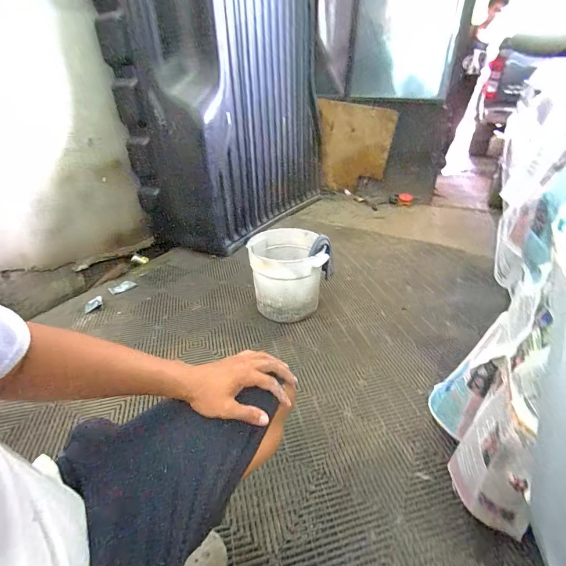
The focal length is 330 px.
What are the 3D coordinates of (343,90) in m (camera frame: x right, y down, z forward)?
(0.440, -1.386, 2.327)

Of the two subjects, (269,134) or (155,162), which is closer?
(155,162)

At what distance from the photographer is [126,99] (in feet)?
4.496

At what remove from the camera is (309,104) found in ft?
7.027

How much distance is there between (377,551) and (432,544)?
121mm

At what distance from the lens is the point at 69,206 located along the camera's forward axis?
5.674ft

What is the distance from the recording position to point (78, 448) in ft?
1.578

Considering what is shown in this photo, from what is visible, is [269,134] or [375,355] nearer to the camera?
[375,355]

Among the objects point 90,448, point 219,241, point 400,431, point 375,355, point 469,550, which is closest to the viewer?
point 90,448

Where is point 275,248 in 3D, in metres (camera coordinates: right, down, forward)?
(-0.032, -0.151, 1.440)

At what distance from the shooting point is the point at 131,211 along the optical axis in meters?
1.826

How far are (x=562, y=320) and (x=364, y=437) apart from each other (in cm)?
61.3

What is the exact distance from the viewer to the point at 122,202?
1770mm

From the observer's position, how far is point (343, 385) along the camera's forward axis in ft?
3.585

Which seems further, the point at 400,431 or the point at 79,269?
the point at 79,269

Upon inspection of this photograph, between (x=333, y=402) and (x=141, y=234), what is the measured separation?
4.753ft

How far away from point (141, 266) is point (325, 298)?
1.044 meters

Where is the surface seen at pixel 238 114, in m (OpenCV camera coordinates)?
(-0.248, -0.939, 1.809)

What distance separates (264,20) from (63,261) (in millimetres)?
1566

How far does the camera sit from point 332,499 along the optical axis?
0.798m

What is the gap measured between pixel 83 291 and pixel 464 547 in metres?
1.709

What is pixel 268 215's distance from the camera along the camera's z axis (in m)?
2.215

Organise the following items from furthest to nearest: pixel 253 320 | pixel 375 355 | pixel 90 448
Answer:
pixel 253 320 → pixel 375 355 → pixel 90 448
